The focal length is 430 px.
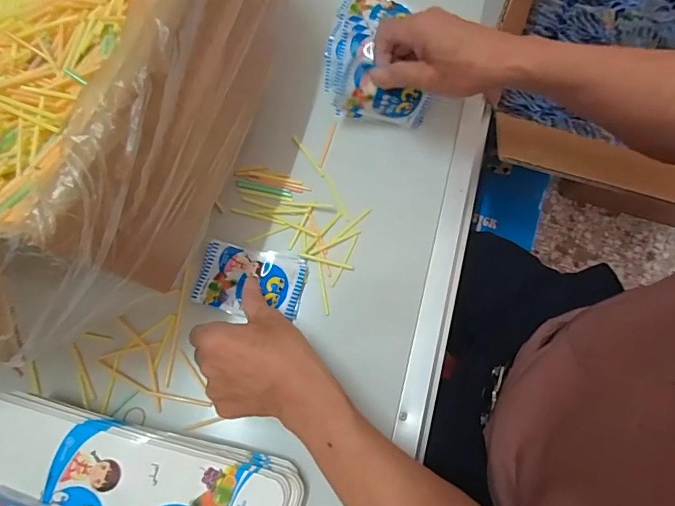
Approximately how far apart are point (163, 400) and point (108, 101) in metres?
0.280

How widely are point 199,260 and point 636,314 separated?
38.4 cm

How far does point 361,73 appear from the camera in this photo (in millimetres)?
434

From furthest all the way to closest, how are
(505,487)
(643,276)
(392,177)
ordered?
(643,276) > (392,177) > (505,487)

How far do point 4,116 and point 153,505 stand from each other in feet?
1.060

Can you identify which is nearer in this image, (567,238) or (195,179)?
(195,179)

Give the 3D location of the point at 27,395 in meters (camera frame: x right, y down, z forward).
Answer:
(-0.261, 0.120, 0.361)

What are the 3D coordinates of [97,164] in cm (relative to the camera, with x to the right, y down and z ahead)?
(-13.9, -5.1, 24.9)

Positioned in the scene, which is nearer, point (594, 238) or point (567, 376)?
point (567, 376)

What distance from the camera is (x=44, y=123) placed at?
325 millimetres

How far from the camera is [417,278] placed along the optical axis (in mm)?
469

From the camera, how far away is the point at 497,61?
1.210 ft

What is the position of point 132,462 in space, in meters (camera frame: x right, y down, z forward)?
(-0.165, 0.168, 0.345)

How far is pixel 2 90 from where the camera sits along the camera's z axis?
329mm

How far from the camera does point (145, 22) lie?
10.69 inches

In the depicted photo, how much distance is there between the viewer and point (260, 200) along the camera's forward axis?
47.3 cm

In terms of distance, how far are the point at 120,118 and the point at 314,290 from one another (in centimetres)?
24.6

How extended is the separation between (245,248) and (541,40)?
1.106ft

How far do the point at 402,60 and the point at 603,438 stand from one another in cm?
36.0

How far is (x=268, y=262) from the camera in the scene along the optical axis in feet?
1.486

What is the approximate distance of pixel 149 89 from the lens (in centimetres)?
26.3

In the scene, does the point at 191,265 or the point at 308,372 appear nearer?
the point at 308,372

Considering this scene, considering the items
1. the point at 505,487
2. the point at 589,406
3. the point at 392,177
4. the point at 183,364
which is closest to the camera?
the point at 589,406
